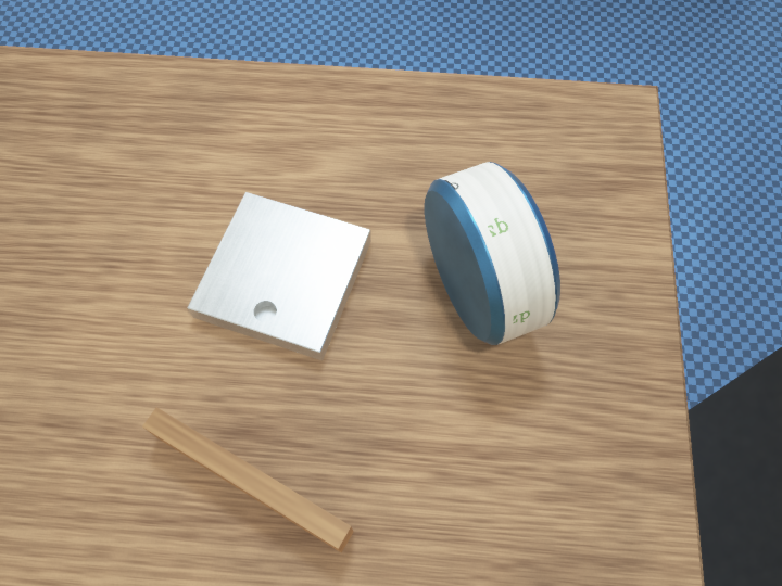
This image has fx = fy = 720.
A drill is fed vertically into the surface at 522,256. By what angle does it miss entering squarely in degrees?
31
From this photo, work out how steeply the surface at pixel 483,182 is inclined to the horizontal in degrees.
24
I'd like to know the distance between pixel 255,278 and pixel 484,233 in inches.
5.2
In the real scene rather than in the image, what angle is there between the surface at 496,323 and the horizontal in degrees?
78
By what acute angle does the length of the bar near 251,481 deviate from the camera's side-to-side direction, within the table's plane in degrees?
30
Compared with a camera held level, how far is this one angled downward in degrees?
66
